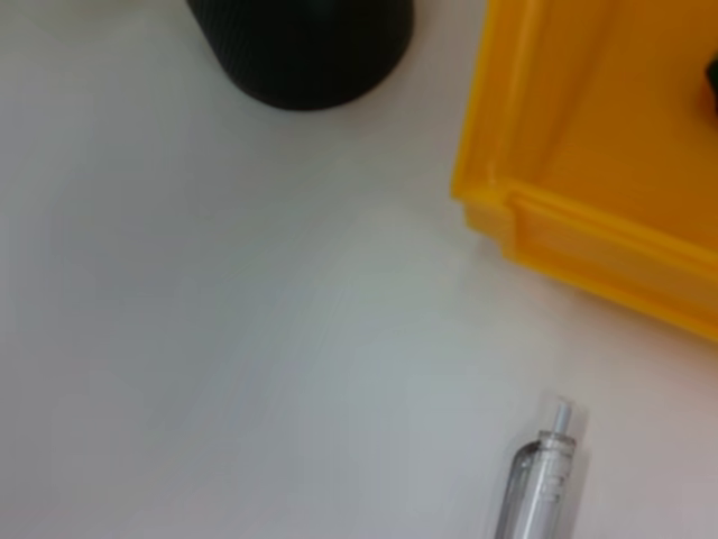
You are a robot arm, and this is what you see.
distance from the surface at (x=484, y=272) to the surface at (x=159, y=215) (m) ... 0.12
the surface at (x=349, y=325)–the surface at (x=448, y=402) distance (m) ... 0.04
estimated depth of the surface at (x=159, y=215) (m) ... 0.25
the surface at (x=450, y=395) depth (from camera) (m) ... 0.21
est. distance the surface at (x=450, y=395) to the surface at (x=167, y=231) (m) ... 0.12
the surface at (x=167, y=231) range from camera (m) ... 0.25
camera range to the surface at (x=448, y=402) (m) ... 0.21
